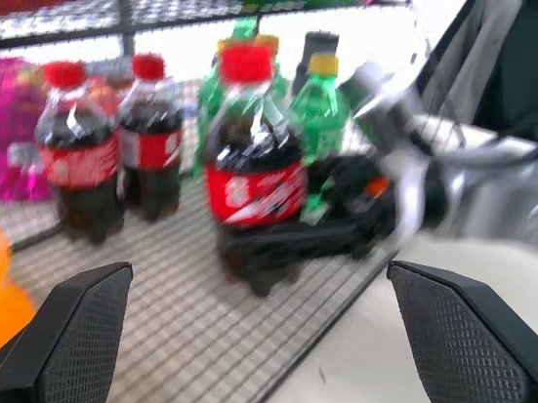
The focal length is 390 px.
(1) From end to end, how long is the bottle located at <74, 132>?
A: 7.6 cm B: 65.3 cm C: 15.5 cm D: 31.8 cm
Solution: C
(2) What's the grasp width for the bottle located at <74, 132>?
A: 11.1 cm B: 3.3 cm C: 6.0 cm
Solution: C
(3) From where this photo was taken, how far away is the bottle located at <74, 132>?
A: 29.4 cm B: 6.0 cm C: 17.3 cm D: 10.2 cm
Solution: A
